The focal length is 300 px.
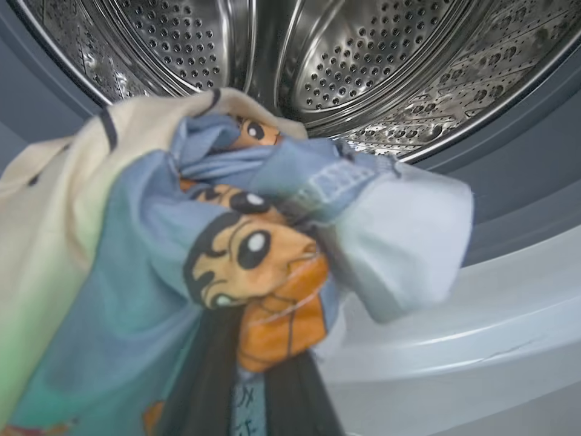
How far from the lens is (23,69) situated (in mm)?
108

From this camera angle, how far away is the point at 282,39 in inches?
14.78

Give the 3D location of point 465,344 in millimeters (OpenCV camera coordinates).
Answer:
(104, 76, 191)

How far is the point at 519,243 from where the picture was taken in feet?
0.48

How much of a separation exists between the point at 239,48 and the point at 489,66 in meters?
0.29

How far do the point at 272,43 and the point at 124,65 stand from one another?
7.73 inches

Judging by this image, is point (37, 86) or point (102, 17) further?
point (102, 17)

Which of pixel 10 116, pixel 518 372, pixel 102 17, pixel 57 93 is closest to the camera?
pixel 10 116

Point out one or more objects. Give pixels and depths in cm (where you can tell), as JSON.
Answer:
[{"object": "perforated steel drum", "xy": [354, 60], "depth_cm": 41.1}, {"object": "grey gasket", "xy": [537, 157], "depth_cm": 14.7}, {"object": "lifted clothes", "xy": [245, 255]}]

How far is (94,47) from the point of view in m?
0.32

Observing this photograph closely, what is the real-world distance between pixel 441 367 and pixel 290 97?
1.217ft

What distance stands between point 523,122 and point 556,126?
0.02 meters

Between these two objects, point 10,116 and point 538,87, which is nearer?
point 10,116

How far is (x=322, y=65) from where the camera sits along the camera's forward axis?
1.354 ft

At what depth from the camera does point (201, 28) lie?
1.245ft

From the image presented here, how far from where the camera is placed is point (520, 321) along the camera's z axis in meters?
0.18

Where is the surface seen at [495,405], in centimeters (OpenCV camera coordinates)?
(17.0, 15.5, 26.3)

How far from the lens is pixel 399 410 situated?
25.9cm
